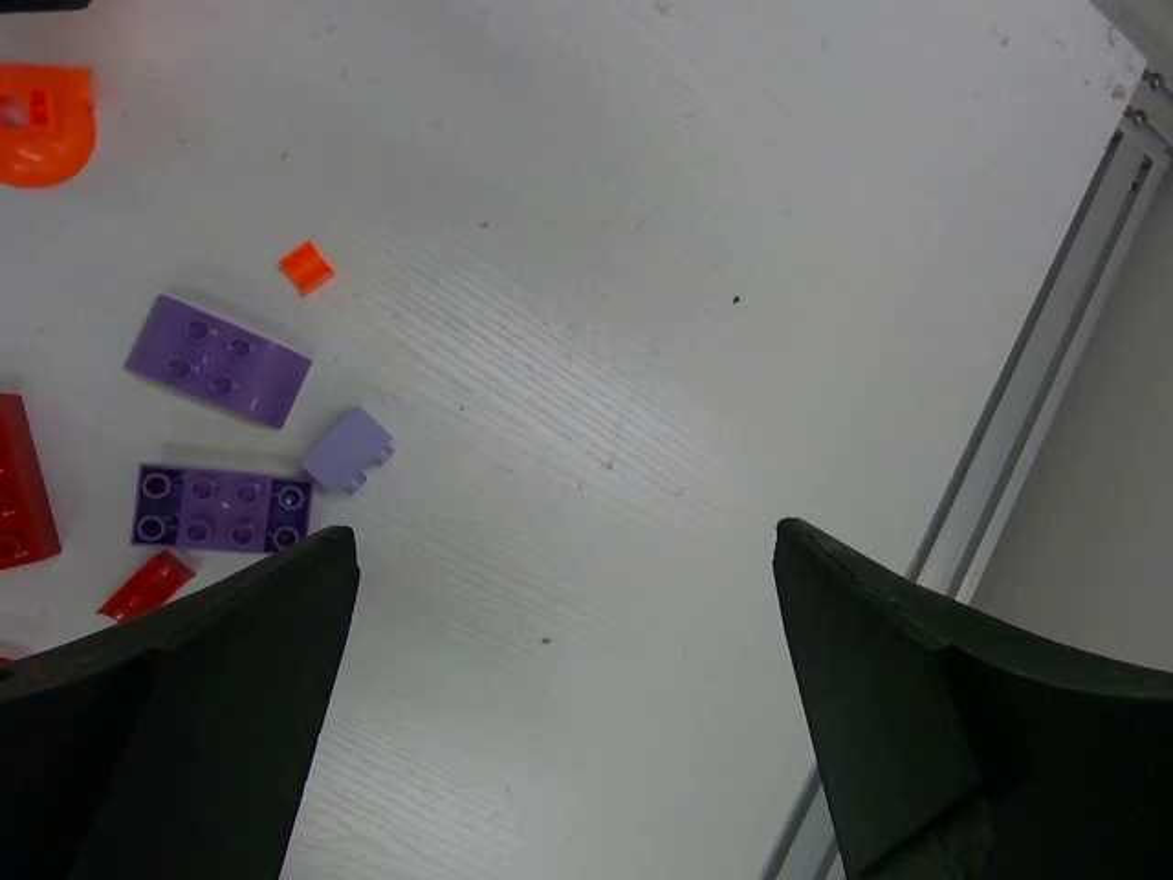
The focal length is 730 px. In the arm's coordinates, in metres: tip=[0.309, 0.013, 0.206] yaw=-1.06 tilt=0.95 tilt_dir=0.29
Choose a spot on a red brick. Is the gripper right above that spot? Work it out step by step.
Red brick: at (19, 481)
Spot straight below the gripper: (460, 505)
Error right in the image ≈ -0.162 m
Error up in the image ≈ 0.013 m
Image right, in the arm's axes = (cos(yaw), sin(yaw)) = (cos(-1.06), sin(-1.06)) = (0.489, -0.872)
Image up, in the arm's axes = (-sin(yaw), cos(yaw)) = (0.872, 0.489)
Move = error right × image right + error up × image up = -0.162 × (0.489, -0.872) + 0.013 × (0.872, 0.489) = (-0.068, 0.148) m
Target = tip + move = (0.309, 0.013) + (-0.068, 0.148) = (0.241, 0.161) m
Length of the move = √((-0.068)² + 0.148²) = 0.163 m
Lined up (within 0.02 m)? 0.163 ≥ 0.02, so no
